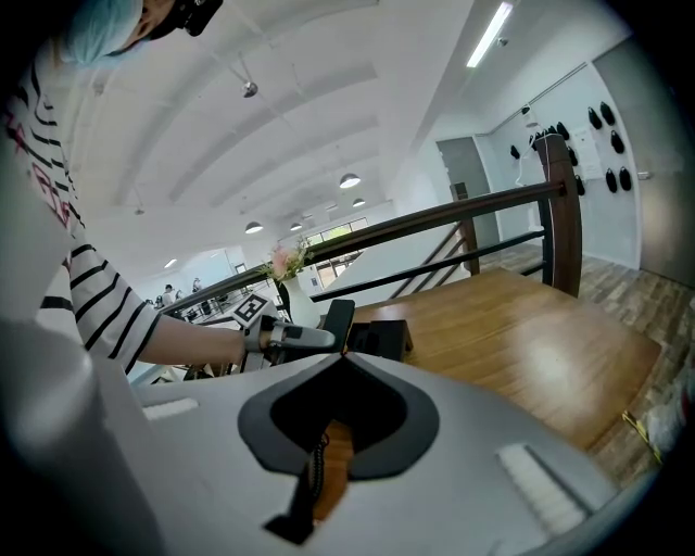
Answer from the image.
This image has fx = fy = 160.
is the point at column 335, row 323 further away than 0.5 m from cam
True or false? false
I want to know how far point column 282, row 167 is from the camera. 4.1 m
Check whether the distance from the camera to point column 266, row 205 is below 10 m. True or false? true
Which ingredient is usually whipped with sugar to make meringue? Egg whites
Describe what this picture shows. A wide-angle view from a gripper shows a person in a face mask beside a wooden table, with a vase of flowers, a dark railing and black items hanging on a far wall.
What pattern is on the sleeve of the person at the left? The sleeve is white with dark stripes.
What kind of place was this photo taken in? It is a bright indoor space with white walls, a high white ceiling and hanging lamps.
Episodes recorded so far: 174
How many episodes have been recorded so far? 174 episodes have been recorded so far.
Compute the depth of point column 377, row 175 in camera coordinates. 4.8 m
